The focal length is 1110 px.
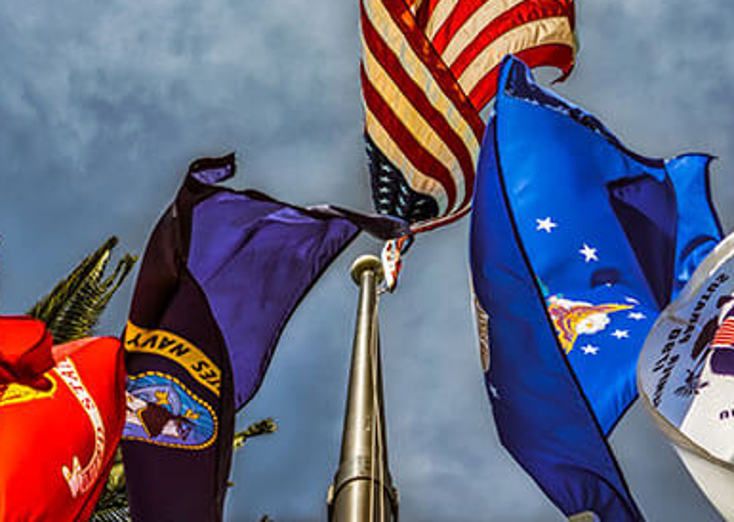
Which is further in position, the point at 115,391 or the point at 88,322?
the point at 88,322

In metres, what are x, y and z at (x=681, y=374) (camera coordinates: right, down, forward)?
(1.29, 0.46, 4.57)

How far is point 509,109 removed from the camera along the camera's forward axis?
5.74 metres

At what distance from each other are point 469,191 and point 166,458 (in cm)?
368

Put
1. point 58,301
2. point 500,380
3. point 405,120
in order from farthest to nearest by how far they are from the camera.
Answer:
point 58,301 → point 405,120 → point 500,380

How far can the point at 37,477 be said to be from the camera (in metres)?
5.05

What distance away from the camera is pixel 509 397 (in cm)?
477

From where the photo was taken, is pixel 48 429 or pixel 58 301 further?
pixel 58 301

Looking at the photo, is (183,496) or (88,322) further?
(88,322)

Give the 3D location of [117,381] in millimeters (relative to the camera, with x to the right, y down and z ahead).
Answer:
(-1195, 578, 5302)

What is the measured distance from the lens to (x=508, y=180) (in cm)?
544

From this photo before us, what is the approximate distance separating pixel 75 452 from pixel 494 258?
2.14 m

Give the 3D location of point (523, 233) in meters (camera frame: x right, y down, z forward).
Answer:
(0.74, -0.13, 5.26)

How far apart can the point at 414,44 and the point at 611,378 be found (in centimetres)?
373

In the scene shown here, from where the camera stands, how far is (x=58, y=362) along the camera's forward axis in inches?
220

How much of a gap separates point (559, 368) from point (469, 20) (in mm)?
4622

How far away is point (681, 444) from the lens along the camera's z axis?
4.23 m

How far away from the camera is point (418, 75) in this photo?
7.82m

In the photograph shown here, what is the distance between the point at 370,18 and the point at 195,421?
4045mm

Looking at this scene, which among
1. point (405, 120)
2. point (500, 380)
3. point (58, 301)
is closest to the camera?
point (500, 380)

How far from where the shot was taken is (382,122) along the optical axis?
8.08 metres

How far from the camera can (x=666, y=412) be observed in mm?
4549

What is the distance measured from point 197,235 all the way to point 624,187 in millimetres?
2217
